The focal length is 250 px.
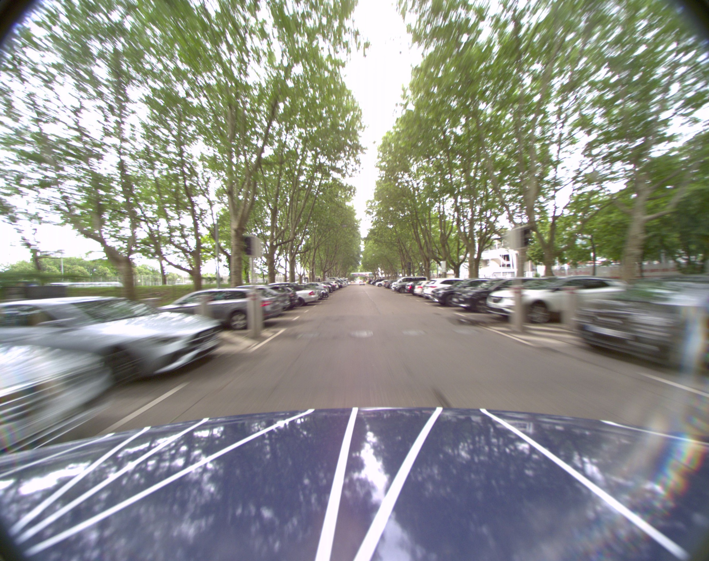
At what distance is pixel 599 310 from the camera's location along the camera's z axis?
4788 mm

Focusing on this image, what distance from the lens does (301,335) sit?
7864 millimetres

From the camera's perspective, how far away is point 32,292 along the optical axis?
464 inches

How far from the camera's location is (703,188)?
25532 mm

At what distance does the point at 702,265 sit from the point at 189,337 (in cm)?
4785

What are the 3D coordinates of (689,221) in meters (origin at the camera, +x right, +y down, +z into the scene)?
(38.84, -7.14, 28.97)

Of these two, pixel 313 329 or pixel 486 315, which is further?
pixel 486 315

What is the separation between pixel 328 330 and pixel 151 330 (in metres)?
4.90

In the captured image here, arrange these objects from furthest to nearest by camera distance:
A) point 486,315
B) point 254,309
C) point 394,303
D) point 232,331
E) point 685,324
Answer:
point 394,303
point 486,315
point 232,331
point 254,309
point 685,324

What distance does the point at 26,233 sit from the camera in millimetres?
21266

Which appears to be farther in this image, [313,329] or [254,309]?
[313,329]

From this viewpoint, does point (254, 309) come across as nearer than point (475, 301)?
Yes

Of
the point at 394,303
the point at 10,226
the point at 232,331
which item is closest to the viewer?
the point at 232,331

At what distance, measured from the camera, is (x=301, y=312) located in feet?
44.8

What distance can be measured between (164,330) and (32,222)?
26344 mm

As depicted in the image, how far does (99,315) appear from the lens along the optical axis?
5346 mm

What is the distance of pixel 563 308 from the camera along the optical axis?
7970 millimetres

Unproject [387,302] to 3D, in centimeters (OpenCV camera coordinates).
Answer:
(179, 108, 1406)

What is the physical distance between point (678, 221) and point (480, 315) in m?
38.9

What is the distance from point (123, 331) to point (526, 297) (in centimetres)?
1031

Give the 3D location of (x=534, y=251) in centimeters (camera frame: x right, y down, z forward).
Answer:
(3531, -632, 4911)

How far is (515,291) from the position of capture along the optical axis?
7.02 m

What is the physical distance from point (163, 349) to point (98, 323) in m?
2.78
